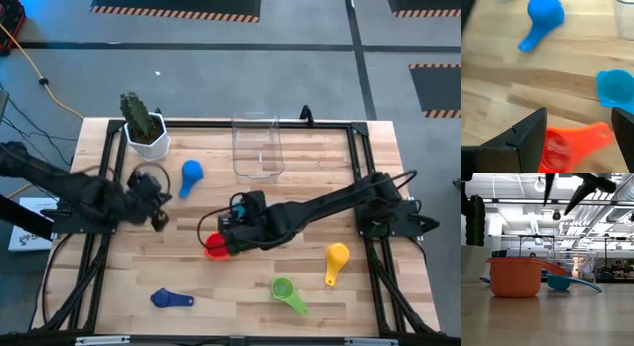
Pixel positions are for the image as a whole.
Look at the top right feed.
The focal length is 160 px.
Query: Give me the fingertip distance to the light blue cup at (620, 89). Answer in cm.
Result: 16.8
